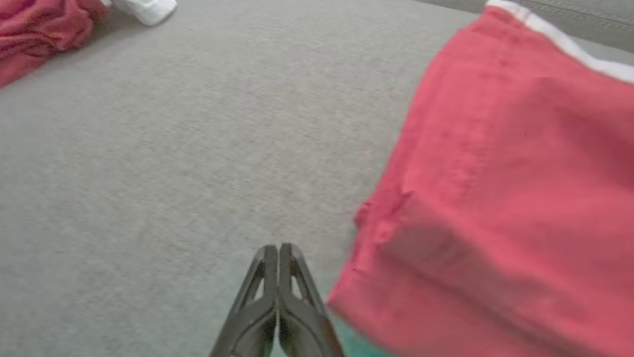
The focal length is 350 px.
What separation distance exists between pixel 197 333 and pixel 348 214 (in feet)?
0.26

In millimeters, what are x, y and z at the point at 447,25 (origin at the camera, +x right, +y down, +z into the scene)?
(95, -112, 288)

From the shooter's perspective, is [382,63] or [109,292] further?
[382,63]

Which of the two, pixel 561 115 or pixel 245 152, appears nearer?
pixel 561 115

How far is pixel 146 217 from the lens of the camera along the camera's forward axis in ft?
0.52

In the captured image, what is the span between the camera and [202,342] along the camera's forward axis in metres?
0.12

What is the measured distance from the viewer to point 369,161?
17.6 centimetres

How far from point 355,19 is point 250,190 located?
0.639 ft

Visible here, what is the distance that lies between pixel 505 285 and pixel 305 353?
5.2 cm

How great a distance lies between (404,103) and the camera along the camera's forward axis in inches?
8.22

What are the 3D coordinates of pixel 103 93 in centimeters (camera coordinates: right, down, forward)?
(-14.6, -5.9, 23.0)

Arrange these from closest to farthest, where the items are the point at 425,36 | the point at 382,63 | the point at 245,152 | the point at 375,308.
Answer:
the point at 375,308 < the point at 245,152 < the point at 382,63 < the point at 425,36

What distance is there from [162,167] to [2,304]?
0.10 metres

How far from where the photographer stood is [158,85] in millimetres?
232

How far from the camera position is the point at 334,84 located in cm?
22.4

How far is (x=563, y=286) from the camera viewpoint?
3.49 inches

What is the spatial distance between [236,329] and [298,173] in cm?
10.8

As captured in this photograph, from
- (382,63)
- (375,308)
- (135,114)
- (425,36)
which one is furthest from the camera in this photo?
(425,36)

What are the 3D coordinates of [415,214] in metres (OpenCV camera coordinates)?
(0.024, 0.009, 0.091)

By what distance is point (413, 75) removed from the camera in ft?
0.76

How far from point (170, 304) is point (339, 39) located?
8.59 inches

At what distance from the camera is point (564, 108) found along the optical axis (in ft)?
0.38

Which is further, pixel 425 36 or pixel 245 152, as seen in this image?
pixel 425 36
